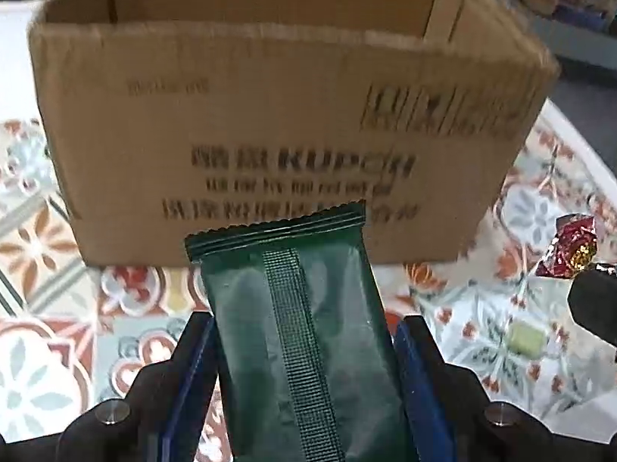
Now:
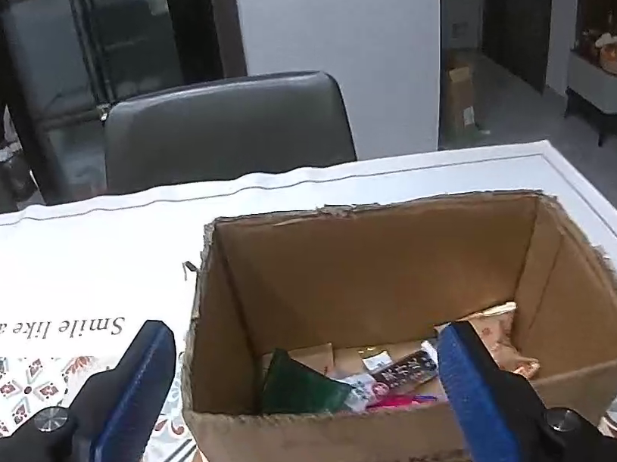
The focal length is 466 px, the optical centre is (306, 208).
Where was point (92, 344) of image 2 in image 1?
out of view
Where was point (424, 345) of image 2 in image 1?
hidden
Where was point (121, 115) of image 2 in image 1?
out of view
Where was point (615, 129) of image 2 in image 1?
hidden
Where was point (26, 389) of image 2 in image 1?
out of view
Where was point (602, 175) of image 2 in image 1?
hidden
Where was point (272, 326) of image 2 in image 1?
hidden
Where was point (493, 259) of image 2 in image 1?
[388, 31]
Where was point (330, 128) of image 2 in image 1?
out of view
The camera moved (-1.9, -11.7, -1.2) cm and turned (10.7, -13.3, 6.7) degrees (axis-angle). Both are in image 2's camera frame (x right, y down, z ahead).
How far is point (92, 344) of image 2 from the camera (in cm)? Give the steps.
In image 1: out of view, so can't triangulate
Estimated depth ≈ 41.3 cm
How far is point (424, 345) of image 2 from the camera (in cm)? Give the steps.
In image 1: hidden, so can't triangulate
Estimated depth ≈ 36.3 cm
